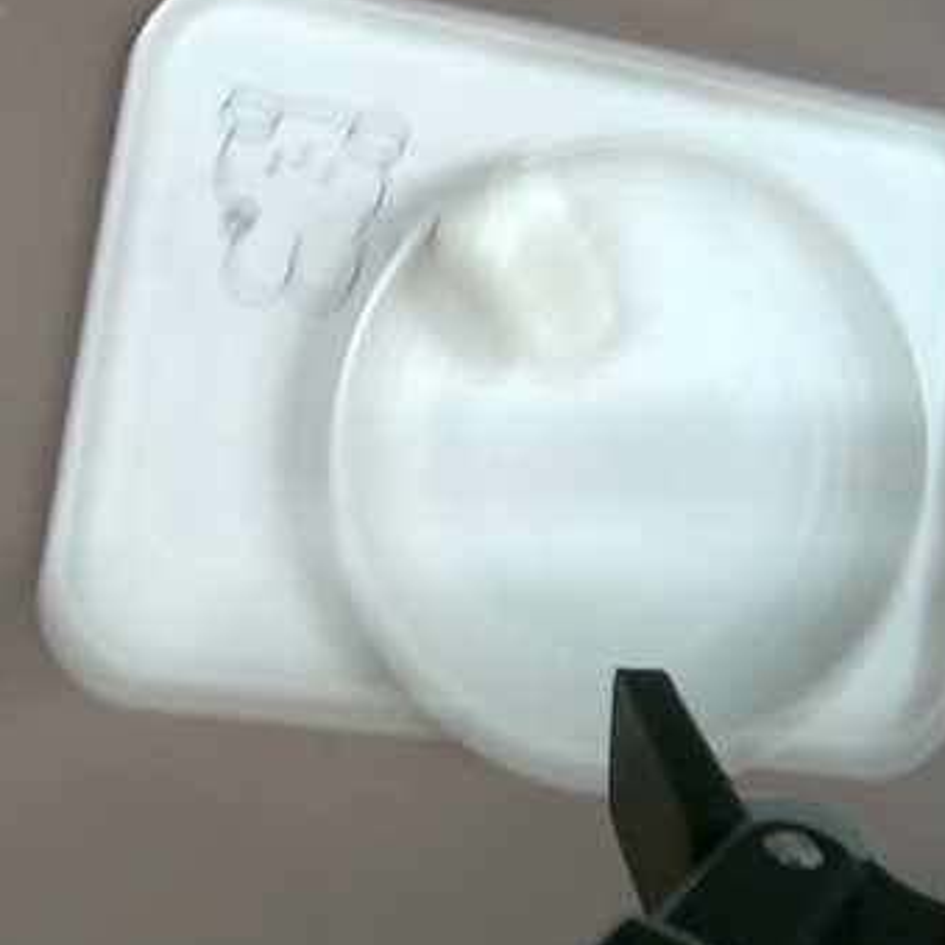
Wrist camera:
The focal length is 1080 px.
To tap the bun on the edge farthest from the gripper, which edge should the gripper aim for, right or left as seen by the camera? -> right
Which direction, right or left, do you sweep the bun to get it closer to the gripper, as the camera sees it? -> left
